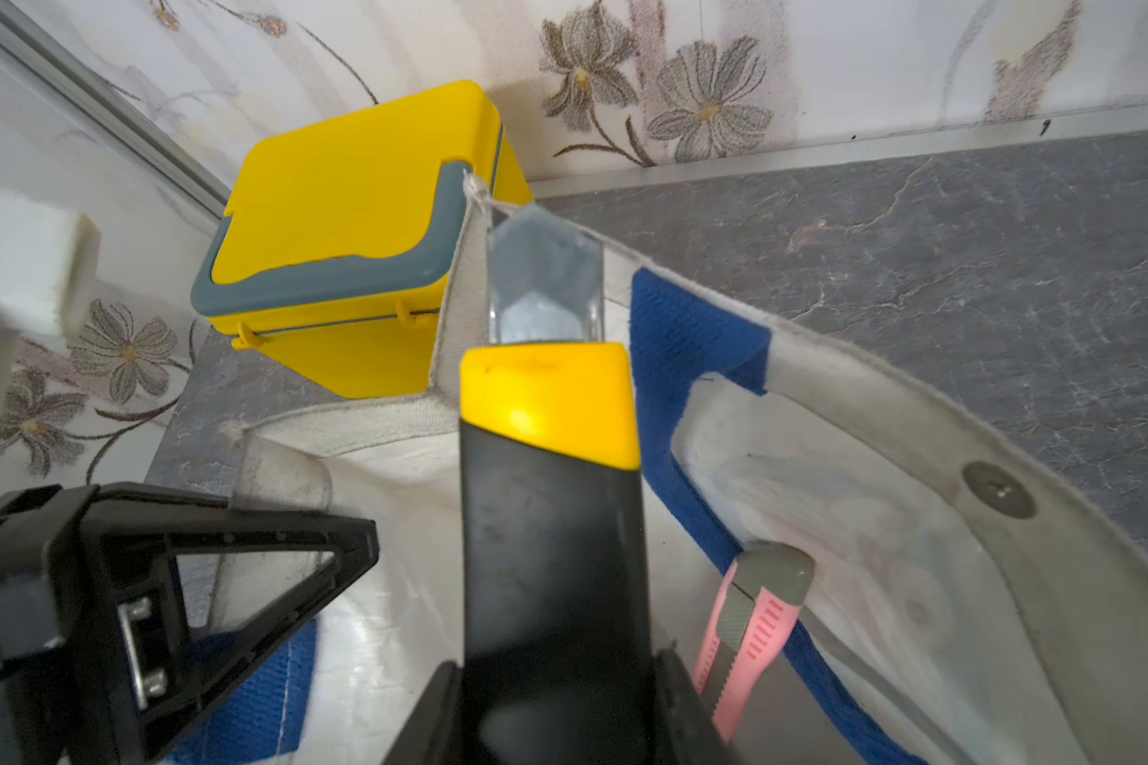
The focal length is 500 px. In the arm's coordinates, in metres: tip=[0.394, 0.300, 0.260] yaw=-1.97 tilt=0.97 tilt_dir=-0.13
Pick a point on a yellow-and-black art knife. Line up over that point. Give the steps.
Yellow-and-black art knife: at (552, 513)
Spot straight below the gripper: (550, 694)
Gap right in the picture ≈ 0.010 m
Gap up in the picture ≈ 0.026 m
Picture right, in the arm's axes = (cos(yaw), sin(yaw)) = (cos(-1.97), sin(-1.97)) = (-0.389, -0.921)
Picture up, in the arm's axes = (-sin(yaw), cos(yaw)) = (0.921, -0.389)
Move = gap right × picture right + gap up × picture up = 0.010 × (-0.389, -0.921) + 0.026 × (0.921, -0.389) = (0.020, -0.019) m
Target = tip + move = (0.394, 0.300) + (0.020, -0.019) = (0.414, 0.281) m
Length of the move = √(0.020² + (-0.019)²) = 0.028 m
Lined up before the move (within 0.02 m)? 0.028 ≥ 0.02, so no
